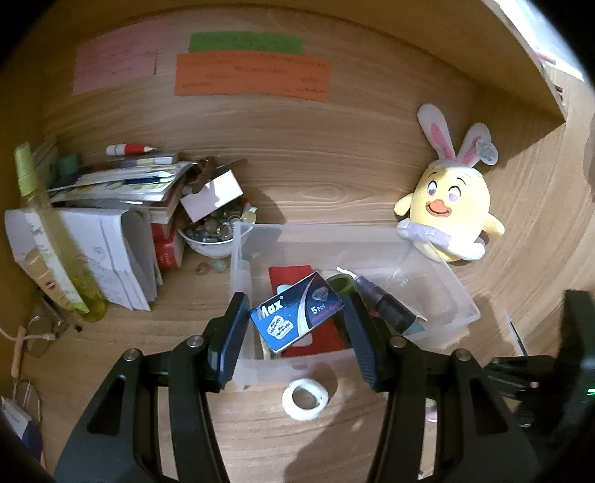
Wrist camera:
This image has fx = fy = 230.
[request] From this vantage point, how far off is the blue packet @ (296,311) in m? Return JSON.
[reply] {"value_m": 0.115}
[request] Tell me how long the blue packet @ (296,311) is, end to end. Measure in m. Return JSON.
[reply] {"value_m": 0.045}
